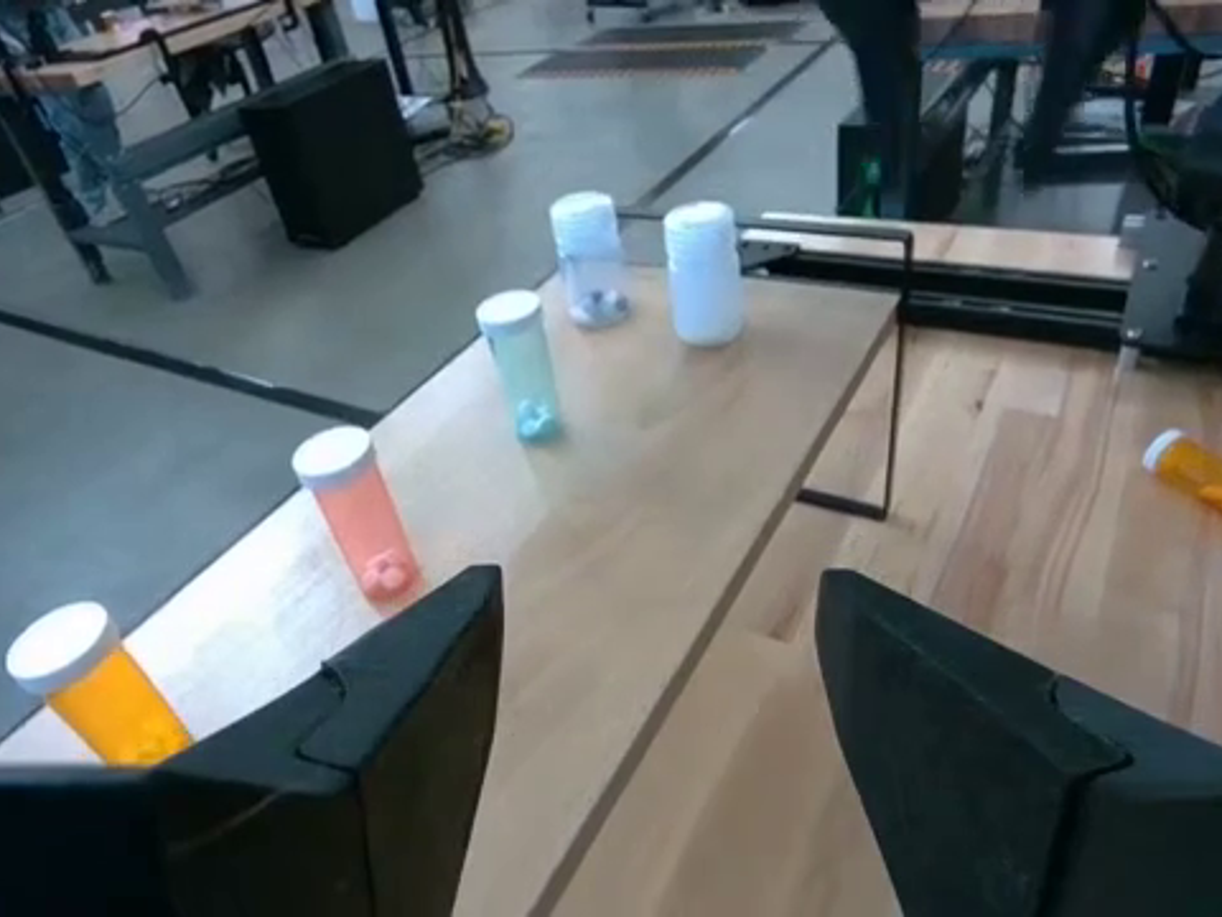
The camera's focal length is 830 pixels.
If a level laser beam moves upward across the image from its bottom, which of the small orange bottle at pixel column 1182, row 462 or the white cap at pixel column 62, row 648 does it cross first?
Answer:
The white cap.
If a sonar at the camera pinged, whose echo would come back first, the small orange bottle at pixel column 1182, row 462 or the pink bottle at pixel column 337, row 472?
Answer:
The pink bottle.
For an observer way out past the small orange bottle at pixel column 1182, row 462 and the white cap at pixel column 62, row 648, facing the camera, which would be the foreground object, the small orange bottle at pixel column 1182, row 462 or the white cap at pixel column 62, row 648?
Answer:
The small orange bottle.
After a horizontal mirror of the image, is the pink bottle at pixel column 337, row 472 found to the left or right of the small orange bottle at pixel column 1182, row 462?
Answer:
Right.
Is the x-value of the white cap at pixel column 62, row 648 larger than that of the small orange bottle at pixel column 1182, row 462 in the image?
Answer:
No.
